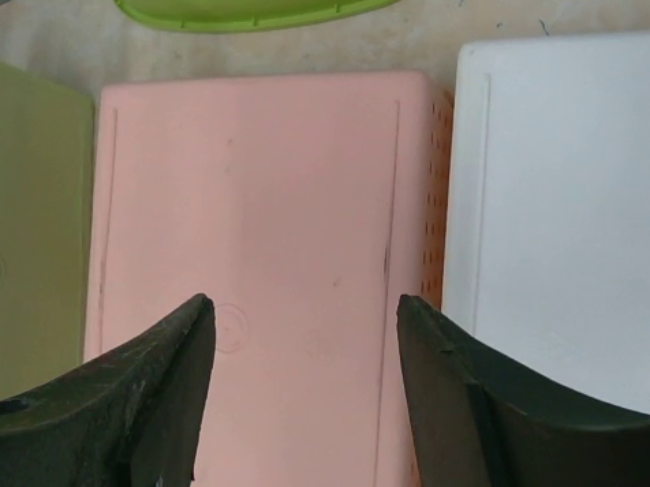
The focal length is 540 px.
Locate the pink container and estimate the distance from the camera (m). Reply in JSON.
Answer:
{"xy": [254, 283], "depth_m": 0.271}

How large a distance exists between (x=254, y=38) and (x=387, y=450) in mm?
277

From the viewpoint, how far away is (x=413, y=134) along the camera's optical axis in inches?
9.68

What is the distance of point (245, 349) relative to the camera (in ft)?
0.895

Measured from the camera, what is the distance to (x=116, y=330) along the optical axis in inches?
11.84

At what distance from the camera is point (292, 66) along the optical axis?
14.04 inches

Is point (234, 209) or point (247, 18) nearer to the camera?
point (234, 209)

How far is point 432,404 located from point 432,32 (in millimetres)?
273

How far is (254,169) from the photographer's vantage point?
272 millimetres

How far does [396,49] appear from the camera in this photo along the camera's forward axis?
0.332 metres

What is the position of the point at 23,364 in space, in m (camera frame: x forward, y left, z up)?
(0.347, 0.197, -0.079)

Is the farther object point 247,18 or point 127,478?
point 247,18

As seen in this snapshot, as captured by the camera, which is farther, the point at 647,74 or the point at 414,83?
the point at 414,83

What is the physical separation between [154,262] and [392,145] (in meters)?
0.143

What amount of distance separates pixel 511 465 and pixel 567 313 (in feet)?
0.562

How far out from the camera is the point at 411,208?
9.70 inches

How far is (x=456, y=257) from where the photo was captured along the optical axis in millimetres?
236

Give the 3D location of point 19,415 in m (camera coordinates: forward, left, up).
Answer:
(0.069, 0.040, -0.022)
